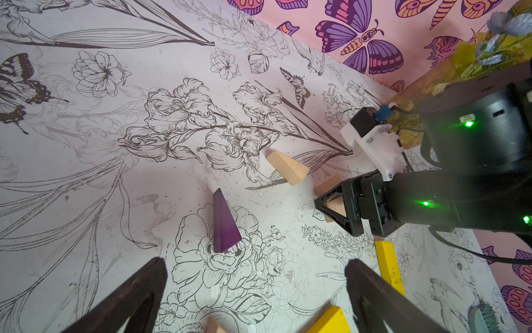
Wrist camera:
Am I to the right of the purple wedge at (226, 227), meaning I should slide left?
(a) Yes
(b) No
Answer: a
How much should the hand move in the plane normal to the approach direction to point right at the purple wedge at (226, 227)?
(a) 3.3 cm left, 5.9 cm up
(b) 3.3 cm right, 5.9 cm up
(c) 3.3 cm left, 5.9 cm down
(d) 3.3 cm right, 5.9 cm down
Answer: c
